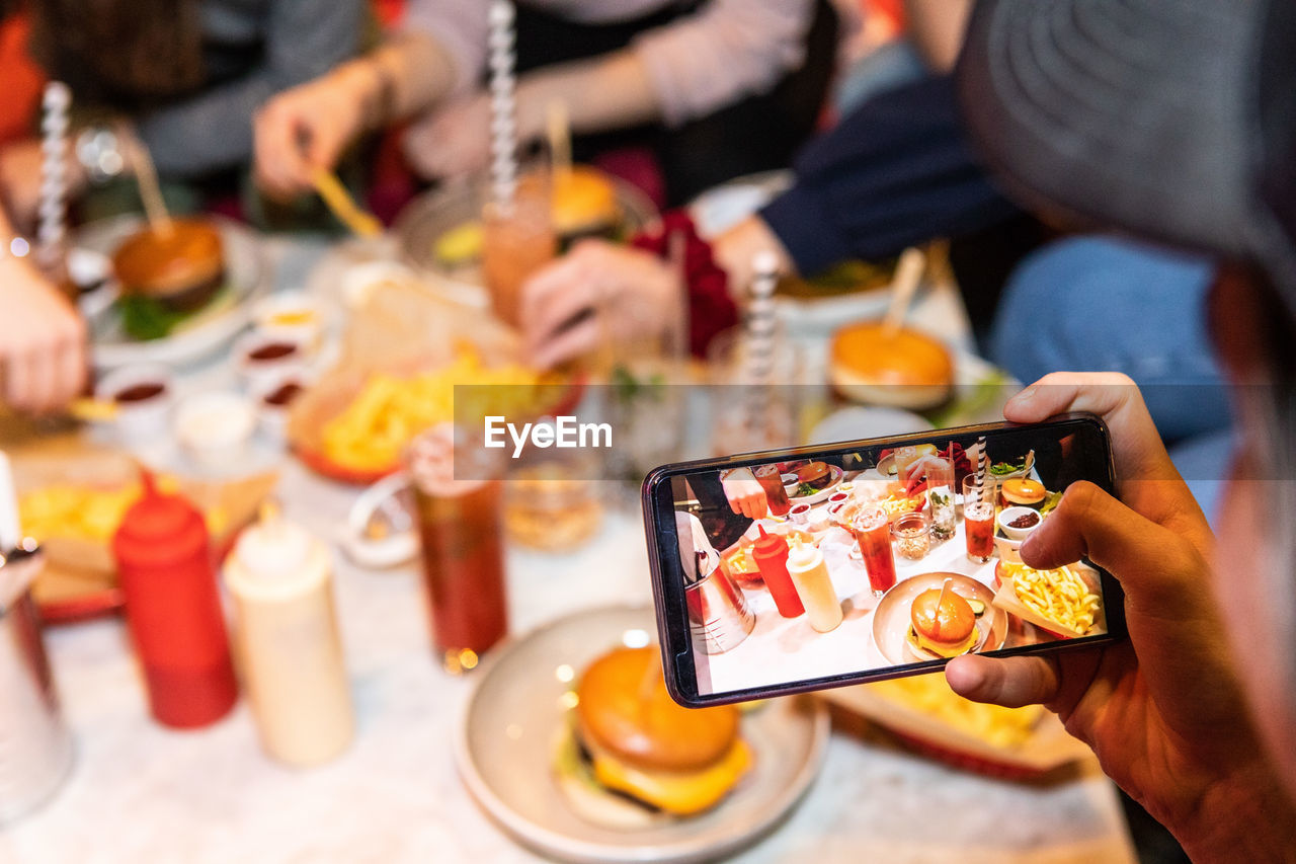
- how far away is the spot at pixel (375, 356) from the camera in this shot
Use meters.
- 1.319 m from the camera.
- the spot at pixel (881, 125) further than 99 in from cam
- no
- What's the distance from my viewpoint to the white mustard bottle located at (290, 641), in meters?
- It's about 0.983 m away.
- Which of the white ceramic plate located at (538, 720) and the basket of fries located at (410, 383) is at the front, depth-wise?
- It looks like the white ceramic plate is nearer.
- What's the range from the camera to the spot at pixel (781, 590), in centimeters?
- Close to 71.8 cm.
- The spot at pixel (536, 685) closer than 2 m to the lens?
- yes
